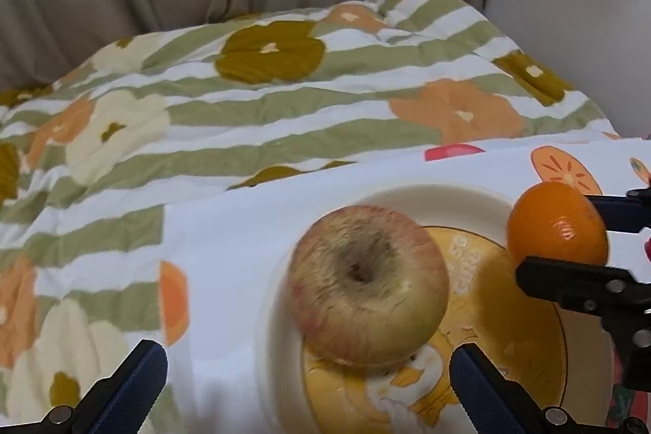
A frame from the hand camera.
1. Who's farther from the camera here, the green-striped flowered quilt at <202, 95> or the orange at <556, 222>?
The green-striped flowered quilt is further.
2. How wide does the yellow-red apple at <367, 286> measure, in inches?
My estimate is 2.7in.
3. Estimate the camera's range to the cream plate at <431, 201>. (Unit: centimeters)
I'd say 19.8cm.
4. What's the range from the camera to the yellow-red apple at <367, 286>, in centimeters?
It's 12.5cm away.
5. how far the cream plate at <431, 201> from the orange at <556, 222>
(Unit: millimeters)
89mm
